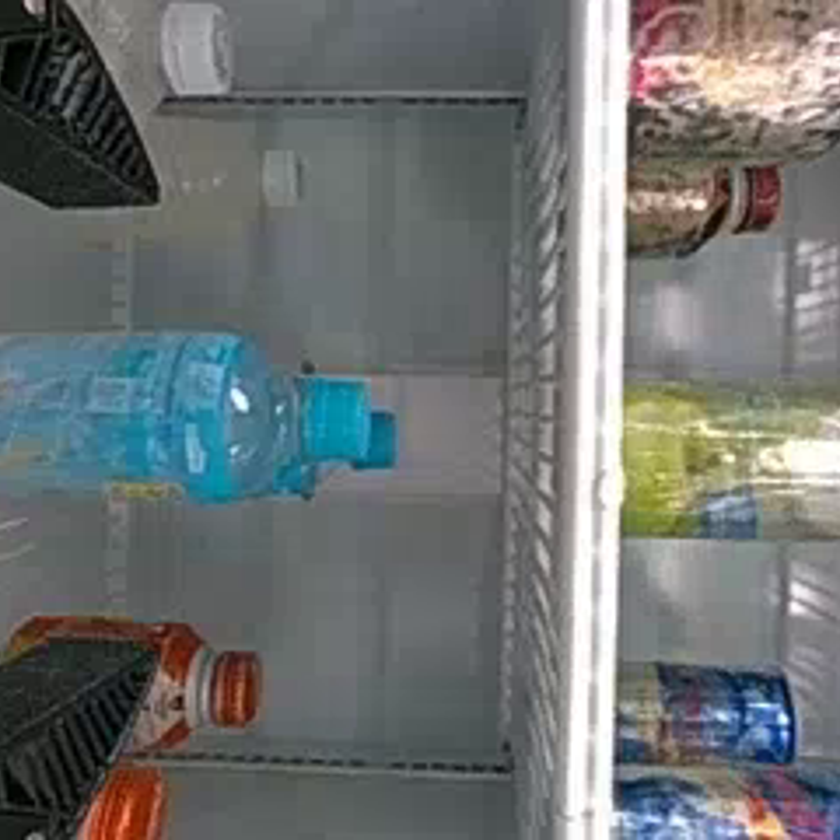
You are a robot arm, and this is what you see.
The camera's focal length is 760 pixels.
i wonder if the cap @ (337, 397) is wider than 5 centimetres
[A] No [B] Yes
A
